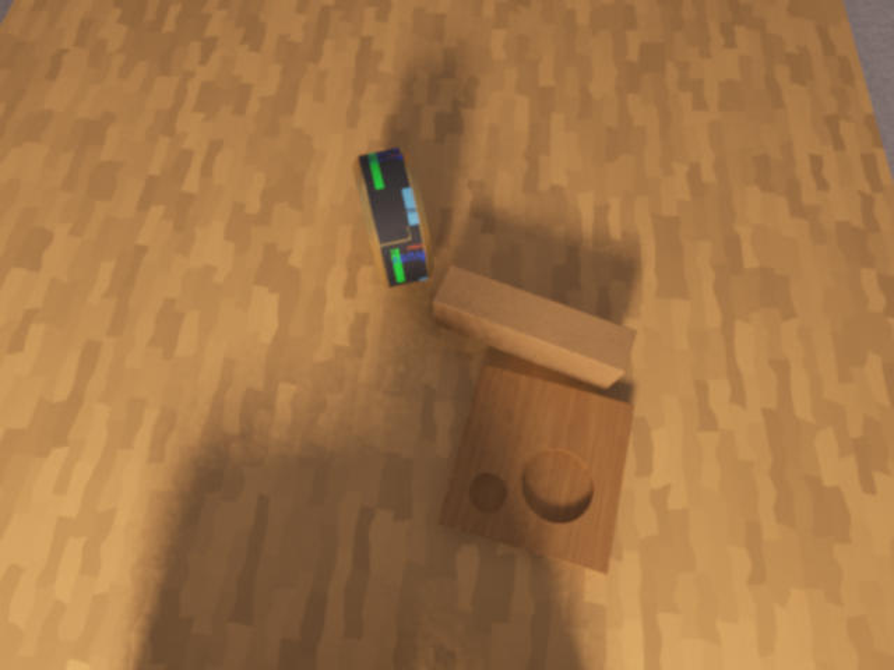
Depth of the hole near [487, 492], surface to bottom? 0.005 m
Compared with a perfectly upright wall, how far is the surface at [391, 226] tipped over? 51°
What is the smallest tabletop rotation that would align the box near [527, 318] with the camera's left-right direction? 22°
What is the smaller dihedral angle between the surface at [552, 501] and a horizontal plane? 0°
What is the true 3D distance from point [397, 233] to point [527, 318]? 0.093 m
